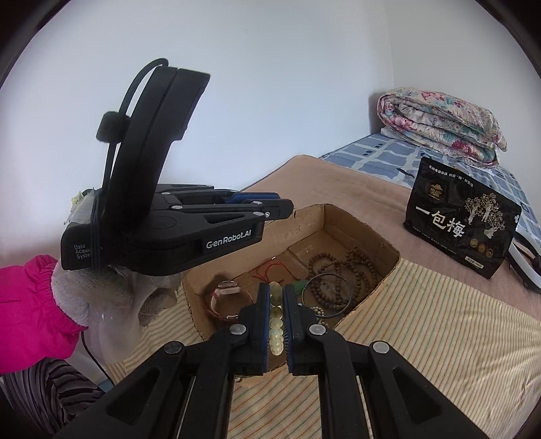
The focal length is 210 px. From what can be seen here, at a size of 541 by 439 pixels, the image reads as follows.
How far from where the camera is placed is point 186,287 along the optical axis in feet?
0.798

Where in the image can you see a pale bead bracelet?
(276, 320)

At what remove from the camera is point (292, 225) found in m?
0.340

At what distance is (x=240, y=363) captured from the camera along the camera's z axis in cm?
6.5

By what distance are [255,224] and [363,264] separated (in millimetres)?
240

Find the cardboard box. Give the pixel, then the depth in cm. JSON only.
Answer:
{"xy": [368, 236], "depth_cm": 28.8}

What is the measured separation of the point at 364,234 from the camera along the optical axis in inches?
11.63

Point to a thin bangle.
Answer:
[326, 295]

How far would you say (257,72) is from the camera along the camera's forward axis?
0.418 m

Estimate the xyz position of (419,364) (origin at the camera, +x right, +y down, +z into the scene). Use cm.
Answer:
(18.4, 16.2, 17.3)

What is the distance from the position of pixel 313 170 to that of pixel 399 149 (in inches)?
20.72

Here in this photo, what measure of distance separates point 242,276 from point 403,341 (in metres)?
0.255

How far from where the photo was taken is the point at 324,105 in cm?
63.8

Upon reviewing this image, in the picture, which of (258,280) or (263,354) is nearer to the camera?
(263,354)

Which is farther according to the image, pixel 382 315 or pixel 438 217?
pixel 438 217

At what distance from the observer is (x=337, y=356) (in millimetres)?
62

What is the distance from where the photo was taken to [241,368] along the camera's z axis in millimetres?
65

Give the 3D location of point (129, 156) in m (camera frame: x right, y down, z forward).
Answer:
(-0.062, -0.034, 0.070)

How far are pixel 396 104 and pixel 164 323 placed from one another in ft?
4.029

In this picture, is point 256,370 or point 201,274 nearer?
point 256,370

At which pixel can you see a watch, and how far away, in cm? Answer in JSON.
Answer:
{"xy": [226, 300], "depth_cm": 28.2}

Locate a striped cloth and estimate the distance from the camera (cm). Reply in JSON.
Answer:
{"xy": [422, 337], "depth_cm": 19.8}
